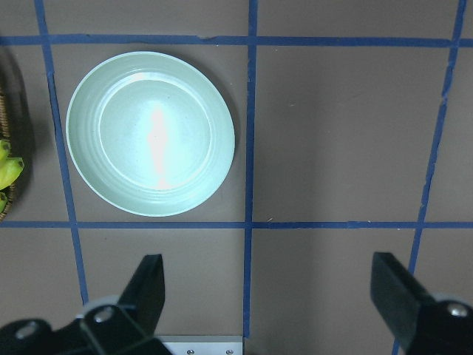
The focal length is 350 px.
I'm trying to aim at the pale mint-green plate @ (150, 133) — tell me the sideways and up/down shift. A rough figure will do.
Answer: 13 cm left and 3 cm up
Along the approach direction, how far is the pale mint-green plate @ (150, 133) past the fingertips? A rough figure will do.
Answer: roughly 28 cm
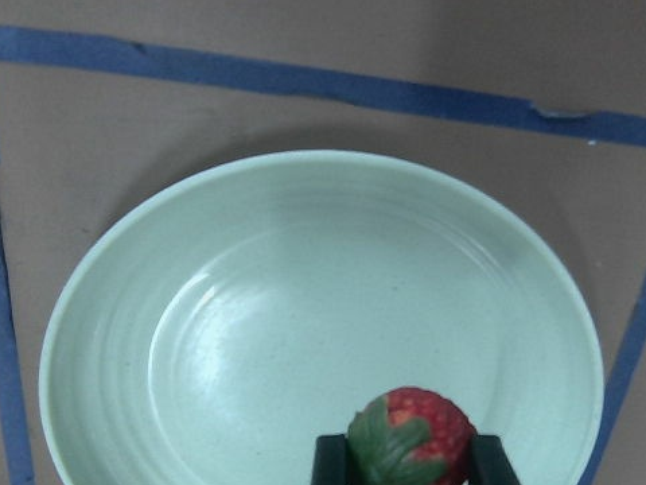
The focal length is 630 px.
I'm trying to aim at the plate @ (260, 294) — tell me the sideways and up/down shift. A rough figure will do.
Answer: 5 cm left and 3 cm up
Along the approach direction, how far is the plate past the fingertips? A rough figure will do.
Answer: roughly 7 cm
